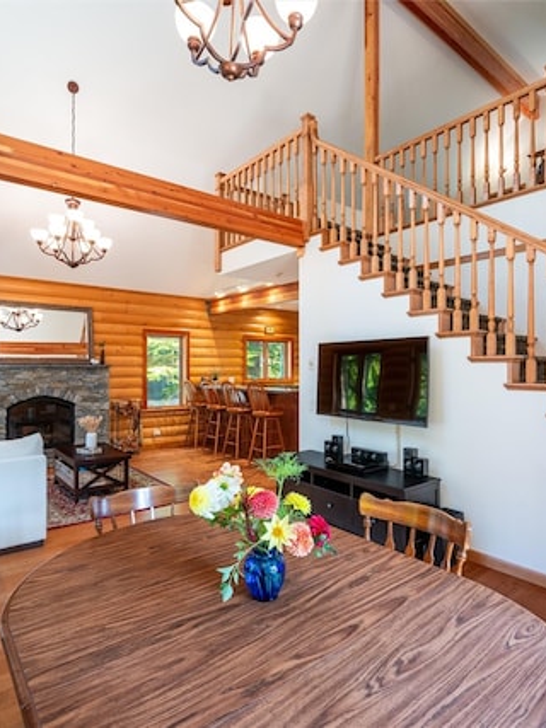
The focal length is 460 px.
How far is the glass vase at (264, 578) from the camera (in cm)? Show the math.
Edges: (264, 549), (264, 602)
Real size ≈ 13.7 cm
Size in the image = 602 − 549 = 53 px
Depth = focal length × real size ÷ size in the image = 460 × 13.7 ÷ 53 = 118.9 cm
